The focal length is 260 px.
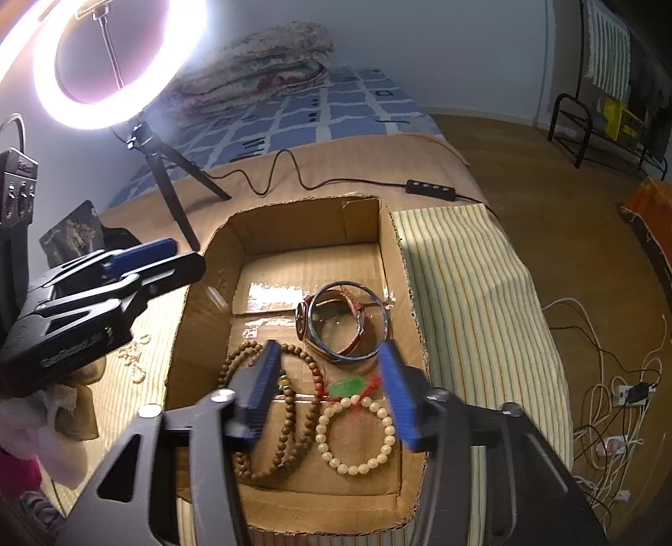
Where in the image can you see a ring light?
(114,67)

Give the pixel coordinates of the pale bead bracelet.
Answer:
[357, 437]

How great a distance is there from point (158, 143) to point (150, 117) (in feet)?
2.89

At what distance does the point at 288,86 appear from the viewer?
805 mm

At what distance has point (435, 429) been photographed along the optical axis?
0.06 m

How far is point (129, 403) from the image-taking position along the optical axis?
205mm

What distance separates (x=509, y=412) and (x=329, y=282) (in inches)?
7.89

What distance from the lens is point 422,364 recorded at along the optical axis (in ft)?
0.46

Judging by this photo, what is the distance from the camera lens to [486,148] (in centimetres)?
98.2

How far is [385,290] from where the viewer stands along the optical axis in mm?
233

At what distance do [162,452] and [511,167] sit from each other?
4.308 feet

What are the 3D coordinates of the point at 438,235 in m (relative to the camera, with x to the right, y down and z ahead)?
(0.119, -0.048, 0.265)

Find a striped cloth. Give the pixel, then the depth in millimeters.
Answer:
(471,294), 219 millimeters

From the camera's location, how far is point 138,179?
639 millimetres

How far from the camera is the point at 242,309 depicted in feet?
0.81

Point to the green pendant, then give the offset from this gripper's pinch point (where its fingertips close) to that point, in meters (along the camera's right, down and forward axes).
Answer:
(347, 387), offset (0.012, 0.048, 0.061)

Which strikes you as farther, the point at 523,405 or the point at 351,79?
the point at 351,79

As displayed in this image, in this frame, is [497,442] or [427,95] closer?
[497,442]

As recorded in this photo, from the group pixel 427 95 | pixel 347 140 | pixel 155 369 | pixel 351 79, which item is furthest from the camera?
pixel 427 95

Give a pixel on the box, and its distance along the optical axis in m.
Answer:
[400,271], 0.189 m

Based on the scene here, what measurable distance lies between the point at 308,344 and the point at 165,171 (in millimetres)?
294

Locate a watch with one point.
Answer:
(313, 324)

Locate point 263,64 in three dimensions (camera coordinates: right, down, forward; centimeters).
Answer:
(-25.4, -81.3, 70.6)
